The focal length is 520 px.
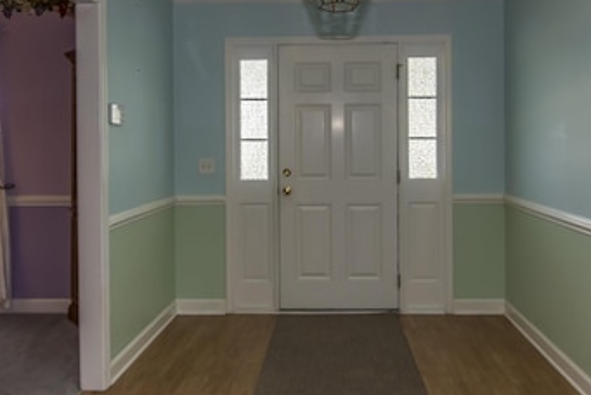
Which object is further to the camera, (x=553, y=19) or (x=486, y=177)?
(x=486, y=177)

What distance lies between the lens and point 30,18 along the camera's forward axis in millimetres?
4112

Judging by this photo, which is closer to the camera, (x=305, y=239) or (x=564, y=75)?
(x=564, y=75)

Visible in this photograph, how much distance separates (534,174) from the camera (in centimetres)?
330

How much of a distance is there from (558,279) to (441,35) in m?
1.96

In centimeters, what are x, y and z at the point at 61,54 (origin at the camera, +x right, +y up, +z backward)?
(-182, 113, -413)

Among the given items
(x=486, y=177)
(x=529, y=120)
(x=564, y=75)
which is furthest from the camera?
(x=486, y=177)

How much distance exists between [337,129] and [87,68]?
6.13ft

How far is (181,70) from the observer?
13.3ft

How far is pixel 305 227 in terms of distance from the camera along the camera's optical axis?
4135 mm

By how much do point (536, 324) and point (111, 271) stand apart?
8.65 ft

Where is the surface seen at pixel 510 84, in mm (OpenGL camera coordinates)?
(1601, 845, -3691)

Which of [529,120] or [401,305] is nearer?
[529,120]

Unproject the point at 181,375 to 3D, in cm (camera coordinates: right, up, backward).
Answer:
(-64, -100, -320)

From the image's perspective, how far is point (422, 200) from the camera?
4.02m

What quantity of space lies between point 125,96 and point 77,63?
395 millimetres

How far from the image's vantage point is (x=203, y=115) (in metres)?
4.09

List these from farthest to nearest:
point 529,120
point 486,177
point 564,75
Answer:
point 486,177 → point 529,120 → point 564,75

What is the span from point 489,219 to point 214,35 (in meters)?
2.57

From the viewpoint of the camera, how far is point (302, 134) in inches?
159

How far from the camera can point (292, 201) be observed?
13.5 ft

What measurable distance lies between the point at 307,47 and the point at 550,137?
1.90 metres

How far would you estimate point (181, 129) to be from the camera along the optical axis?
4118mm
